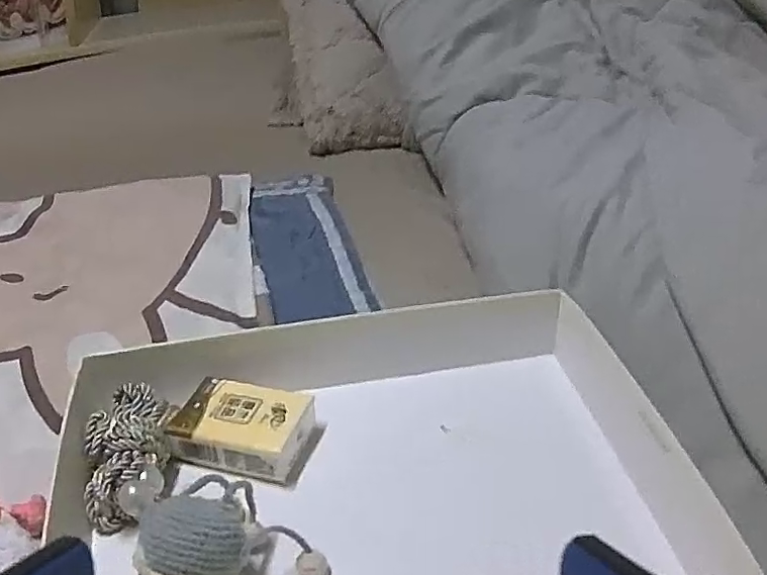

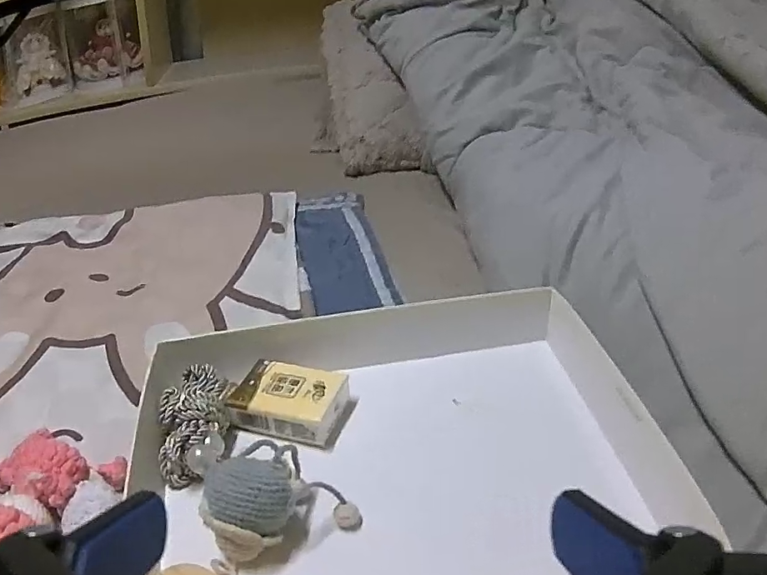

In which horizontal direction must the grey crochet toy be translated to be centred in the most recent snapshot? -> right
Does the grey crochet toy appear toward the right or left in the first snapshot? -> left
